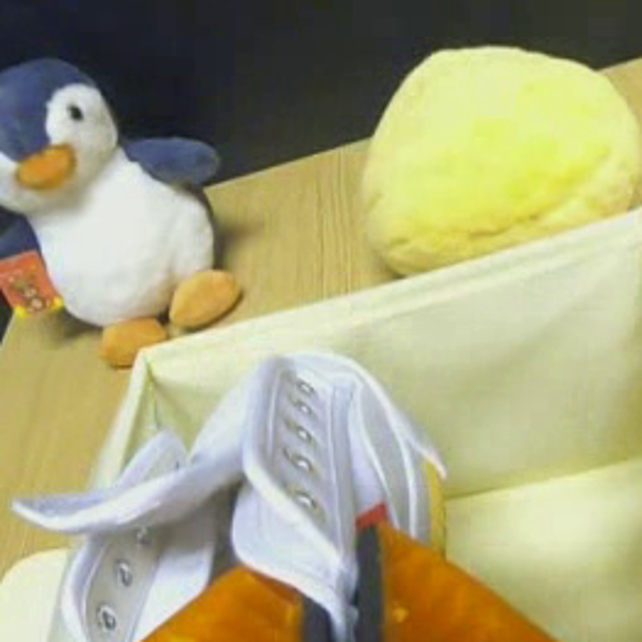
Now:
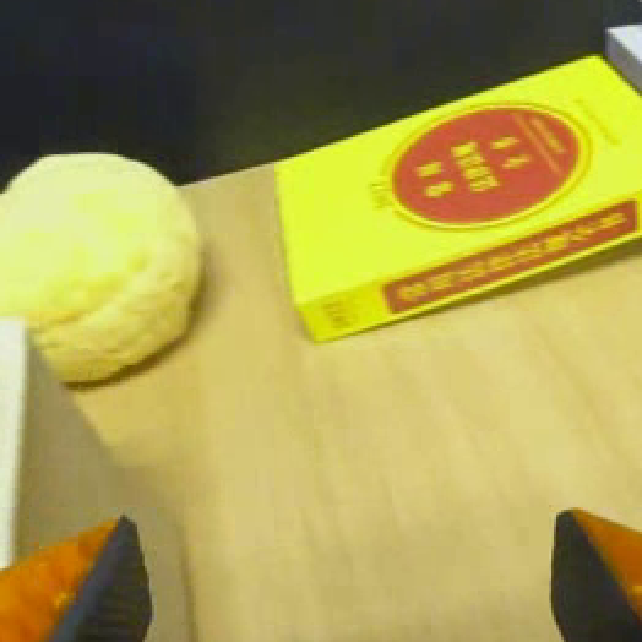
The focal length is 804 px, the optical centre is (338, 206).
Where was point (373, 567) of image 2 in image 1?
out of view
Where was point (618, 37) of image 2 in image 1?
out of view
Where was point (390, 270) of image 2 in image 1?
out of view
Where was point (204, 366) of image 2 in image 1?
out of view
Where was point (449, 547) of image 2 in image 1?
out of view
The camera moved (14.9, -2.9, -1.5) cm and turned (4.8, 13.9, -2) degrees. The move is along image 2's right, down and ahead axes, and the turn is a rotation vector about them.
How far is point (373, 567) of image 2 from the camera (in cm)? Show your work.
In image 1: out of view, so can't triangulate
Depth ≈ 31.8 cm
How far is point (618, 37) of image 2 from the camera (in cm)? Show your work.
In image 1: out of view, so can't triangulate
Depth ≈ 61.4 cm
